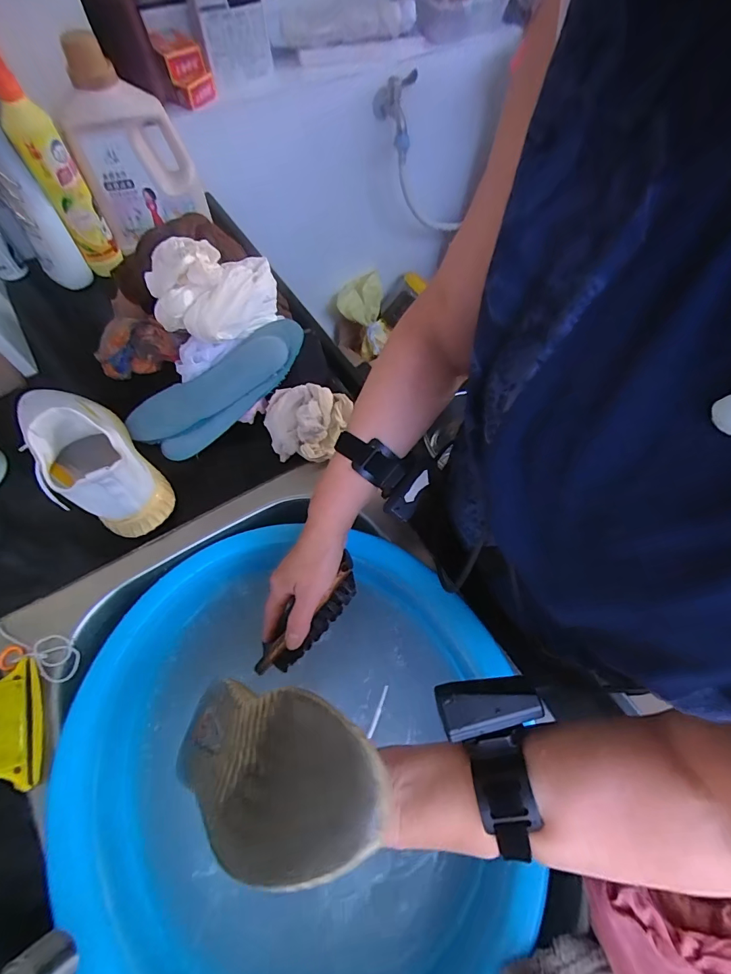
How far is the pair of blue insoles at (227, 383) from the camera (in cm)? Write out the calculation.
Edge pixels: (133, 440), (304, 334)
Actual size parallel to the image plane: about 26.5 cm
Apparent size = sqrt((304 - 133)^2 + (440 - 334)^2) = 201 px
Focal length: about 410 px
Distance from the camera = focal length * actual size / apparent size = 410 * 26.5 / 201 = 54.1 cm
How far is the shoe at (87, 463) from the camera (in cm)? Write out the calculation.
Edge pixels: (32, 389), (144, 535)
Actual size parallel to the image plane: about 21.2 cm
Apparent size = sqrt((144 - 32)^2 + (535 - 389)^2) = 184 px
Distance from the camera = focal length * actual size / apparent size = 410 * 21.2 / 184 = 47.2 cm
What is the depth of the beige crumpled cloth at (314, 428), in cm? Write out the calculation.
Edge pixels: (265, 410), (352, 410)
Actual size parallel to the image plane: about 11.3 cm
Apparent size = 352 - 265 = 87 px
Distance from the camera = focal length * actual size / apparent size = 410 * 11.3 / 87 = 53.3 cm
